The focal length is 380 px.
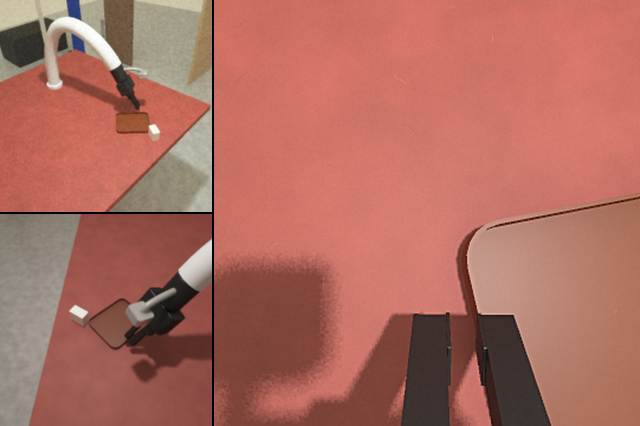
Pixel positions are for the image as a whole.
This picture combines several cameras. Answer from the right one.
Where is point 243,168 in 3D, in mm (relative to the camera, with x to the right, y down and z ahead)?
(-87, -21, 179)

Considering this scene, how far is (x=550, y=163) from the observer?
0.197m

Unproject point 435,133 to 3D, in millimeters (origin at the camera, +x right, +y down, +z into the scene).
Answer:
(5, -41, 194)

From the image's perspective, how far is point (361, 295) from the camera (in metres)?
0.172

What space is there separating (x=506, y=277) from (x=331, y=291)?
0.268 feet

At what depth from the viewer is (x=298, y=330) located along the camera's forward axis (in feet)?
0.545

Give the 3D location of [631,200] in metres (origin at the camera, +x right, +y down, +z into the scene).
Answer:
(0.106, -0.006, 0.194)

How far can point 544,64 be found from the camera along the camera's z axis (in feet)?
0.688

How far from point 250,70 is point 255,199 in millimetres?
67

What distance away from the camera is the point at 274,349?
0.163 meters

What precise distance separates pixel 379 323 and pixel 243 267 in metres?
0.066

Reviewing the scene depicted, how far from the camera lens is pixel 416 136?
192 mm

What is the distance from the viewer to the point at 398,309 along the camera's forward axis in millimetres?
173

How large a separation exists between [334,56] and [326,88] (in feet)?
0.062

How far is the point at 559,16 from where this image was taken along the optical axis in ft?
0.715

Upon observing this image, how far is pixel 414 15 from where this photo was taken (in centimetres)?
20.7
